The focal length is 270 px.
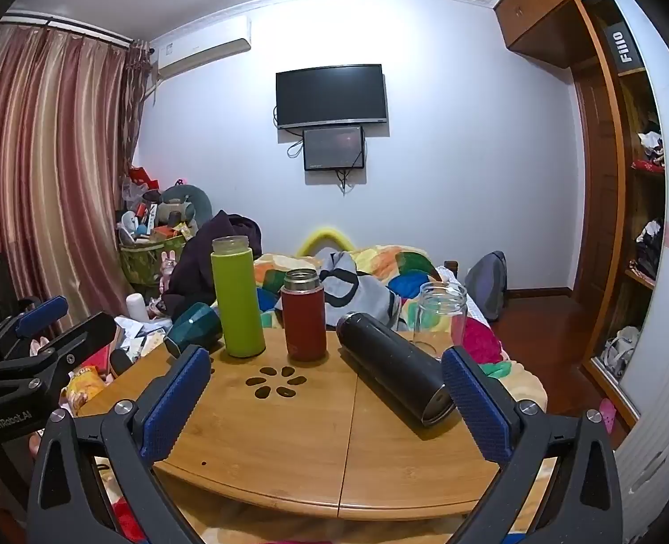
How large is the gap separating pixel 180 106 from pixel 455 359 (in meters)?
2.51

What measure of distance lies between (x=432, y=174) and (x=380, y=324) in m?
1.67

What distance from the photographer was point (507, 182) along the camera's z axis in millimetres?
1659

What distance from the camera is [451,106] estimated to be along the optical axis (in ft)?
5.07

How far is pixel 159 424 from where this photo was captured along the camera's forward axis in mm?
62

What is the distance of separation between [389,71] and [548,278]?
2.07 meters

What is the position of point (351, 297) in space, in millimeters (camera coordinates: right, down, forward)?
(44, 64, 699)

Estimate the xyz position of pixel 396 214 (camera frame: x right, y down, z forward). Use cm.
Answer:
(42.7, -39.7, 184.3)

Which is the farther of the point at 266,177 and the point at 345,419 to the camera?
the point at 266,177

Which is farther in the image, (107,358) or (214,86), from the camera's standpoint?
(214,86)

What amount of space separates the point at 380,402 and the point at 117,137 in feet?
8.29

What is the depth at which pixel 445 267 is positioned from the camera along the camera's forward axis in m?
1.29

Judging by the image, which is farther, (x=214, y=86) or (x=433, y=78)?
(x=214, y=86)

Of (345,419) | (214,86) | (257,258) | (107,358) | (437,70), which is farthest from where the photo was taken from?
(214,86)

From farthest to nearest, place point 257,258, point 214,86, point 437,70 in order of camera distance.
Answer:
1. point 214,86
2. point 437,70
3. point 257,258

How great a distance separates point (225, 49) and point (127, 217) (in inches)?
60.31

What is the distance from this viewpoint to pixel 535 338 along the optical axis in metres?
1.38

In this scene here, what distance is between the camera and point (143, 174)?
1750 millimetres

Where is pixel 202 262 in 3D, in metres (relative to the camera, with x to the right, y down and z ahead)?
(-0.546, -0.040, 1.045)

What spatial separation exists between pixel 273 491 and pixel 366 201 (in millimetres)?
1814

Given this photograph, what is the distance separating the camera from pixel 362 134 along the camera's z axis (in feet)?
5.38

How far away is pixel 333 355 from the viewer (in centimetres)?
40.5

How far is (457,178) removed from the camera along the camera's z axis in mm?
1706
